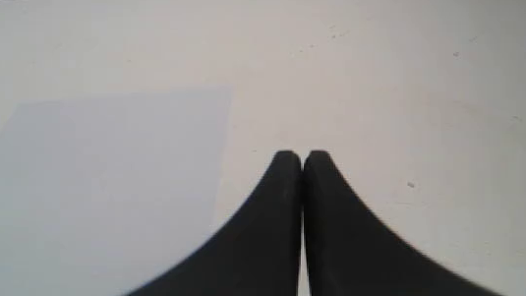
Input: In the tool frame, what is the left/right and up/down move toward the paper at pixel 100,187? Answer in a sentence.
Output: The alignment correction needed for the paper at pixel 100,187 in the gripper frame is 14.6 cm to the left and 13.2 cm down.
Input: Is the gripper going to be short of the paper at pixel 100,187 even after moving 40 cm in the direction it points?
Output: no
